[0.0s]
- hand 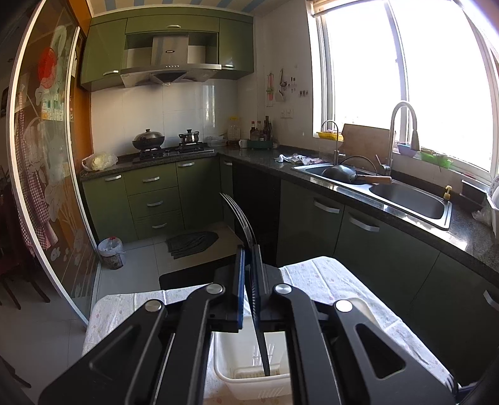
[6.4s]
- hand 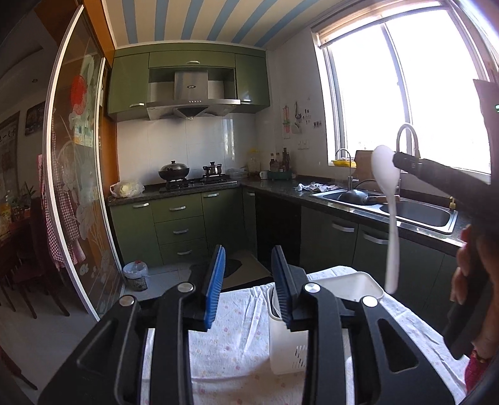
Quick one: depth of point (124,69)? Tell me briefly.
That's 1.3 meters.
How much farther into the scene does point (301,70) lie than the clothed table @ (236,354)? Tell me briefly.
By about 1.3 meters.
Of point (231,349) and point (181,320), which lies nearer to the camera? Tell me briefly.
Point (181,320) is the nearer one.
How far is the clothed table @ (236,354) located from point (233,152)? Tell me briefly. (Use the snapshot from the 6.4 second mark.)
Roughly 2.3 meters.
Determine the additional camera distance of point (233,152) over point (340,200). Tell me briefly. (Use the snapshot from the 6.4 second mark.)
That's about 1.3 meters.
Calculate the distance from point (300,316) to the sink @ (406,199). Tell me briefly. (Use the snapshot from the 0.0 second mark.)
Around 1.0 meters, point to point.
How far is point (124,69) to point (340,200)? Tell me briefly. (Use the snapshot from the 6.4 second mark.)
About 2.2 meters apart.
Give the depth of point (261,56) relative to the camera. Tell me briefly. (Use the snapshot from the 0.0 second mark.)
It's roughly 1.6 meters from the lens.
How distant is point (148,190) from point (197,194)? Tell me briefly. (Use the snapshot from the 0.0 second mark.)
It comes to 0.5 meters.
